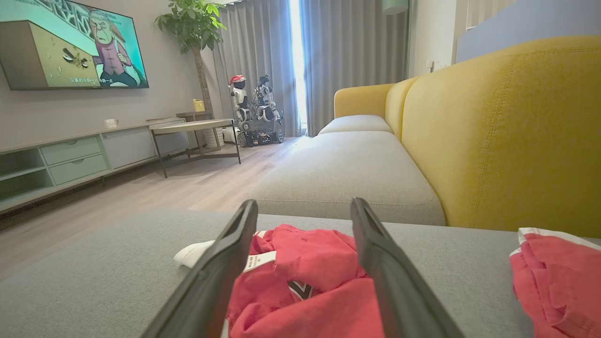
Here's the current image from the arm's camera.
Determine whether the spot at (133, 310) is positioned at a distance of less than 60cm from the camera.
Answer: Yes
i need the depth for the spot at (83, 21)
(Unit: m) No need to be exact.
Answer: Approximately 1.90m.
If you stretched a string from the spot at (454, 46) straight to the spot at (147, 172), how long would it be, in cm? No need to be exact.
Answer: About 291cm, straight-line.
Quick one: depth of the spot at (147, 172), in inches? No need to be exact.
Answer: Depth: 96in.
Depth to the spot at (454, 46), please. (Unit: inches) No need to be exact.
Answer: I'd say 57in.
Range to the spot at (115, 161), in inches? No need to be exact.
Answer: It's about 80in away.
